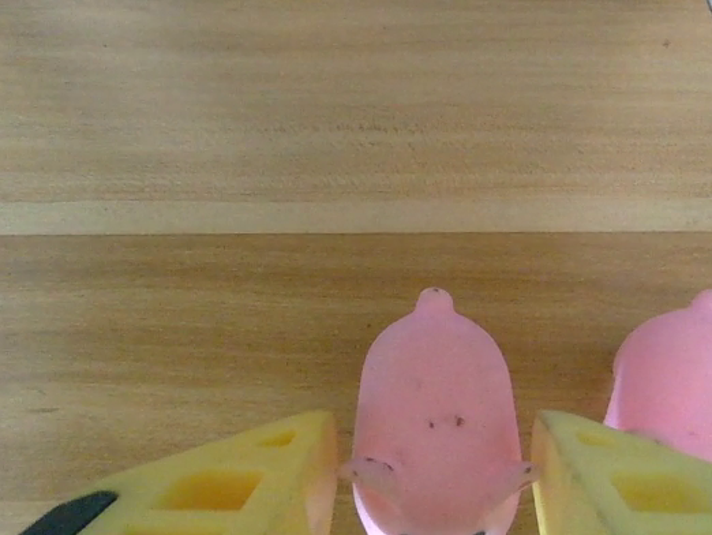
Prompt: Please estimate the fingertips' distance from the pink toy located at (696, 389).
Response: 4.6 centimetres

